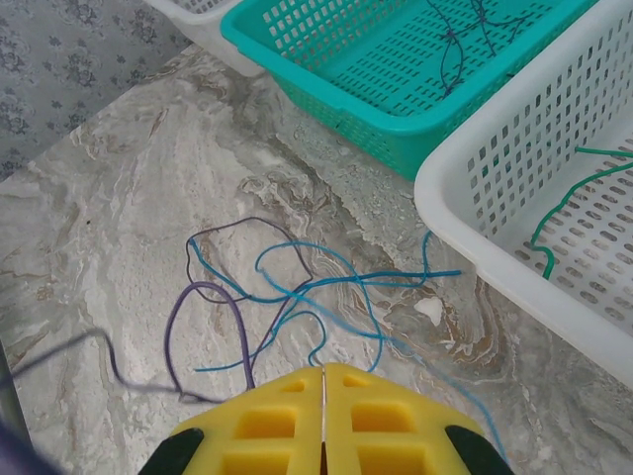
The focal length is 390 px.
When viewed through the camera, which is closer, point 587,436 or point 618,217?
point 587,436

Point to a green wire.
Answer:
(574,188)

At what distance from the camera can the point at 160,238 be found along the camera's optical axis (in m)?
0.38

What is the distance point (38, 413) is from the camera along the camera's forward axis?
1.031 ft

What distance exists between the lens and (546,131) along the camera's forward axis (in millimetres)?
253

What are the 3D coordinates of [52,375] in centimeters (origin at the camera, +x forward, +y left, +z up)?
(33.0, 22.9, -11.9)

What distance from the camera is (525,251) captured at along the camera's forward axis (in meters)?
0.27

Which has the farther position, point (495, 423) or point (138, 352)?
point (138, 352)

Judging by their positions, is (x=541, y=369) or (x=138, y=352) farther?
(x=138, y=352)

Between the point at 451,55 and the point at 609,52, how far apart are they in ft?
0.57

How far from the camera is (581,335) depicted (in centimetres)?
14.9

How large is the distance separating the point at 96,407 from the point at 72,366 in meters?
0.05

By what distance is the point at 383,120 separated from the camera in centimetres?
23.9

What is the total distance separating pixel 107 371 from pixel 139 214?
0.536 ft

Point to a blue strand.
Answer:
[326, 287]

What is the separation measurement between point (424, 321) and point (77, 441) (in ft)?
0.91

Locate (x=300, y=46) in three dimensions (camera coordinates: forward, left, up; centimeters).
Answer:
(41.4, 1.9, 20.7)

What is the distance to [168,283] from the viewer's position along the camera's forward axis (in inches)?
13.78

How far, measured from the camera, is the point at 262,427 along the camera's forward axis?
72 mm
